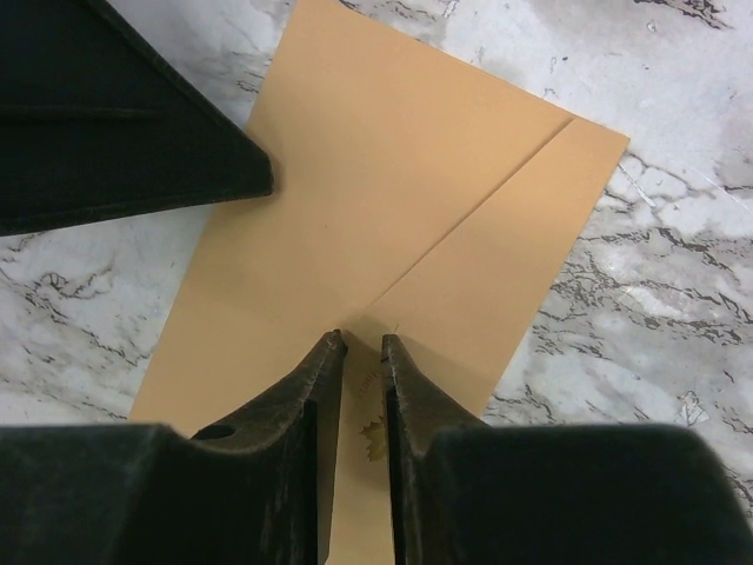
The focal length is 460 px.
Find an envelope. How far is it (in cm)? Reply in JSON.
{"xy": [438, 191], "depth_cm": 14.5}
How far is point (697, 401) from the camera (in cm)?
14.8
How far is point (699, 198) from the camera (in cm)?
13.9
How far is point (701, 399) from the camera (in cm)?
14.8
